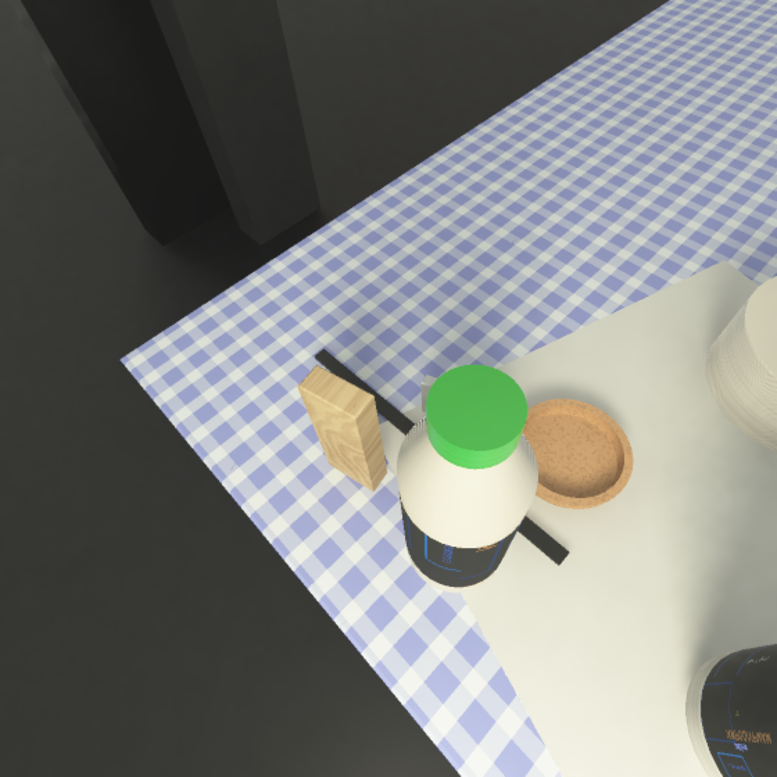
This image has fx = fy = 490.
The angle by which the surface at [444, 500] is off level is 66°.
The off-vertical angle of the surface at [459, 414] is 90°.
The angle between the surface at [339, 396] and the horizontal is 0°.
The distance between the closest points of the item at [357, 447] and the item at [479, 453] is 1.1in.
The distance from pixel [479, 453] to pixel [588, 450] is 7.1in.
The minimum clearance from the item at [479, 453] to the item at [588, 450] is 1.0in.
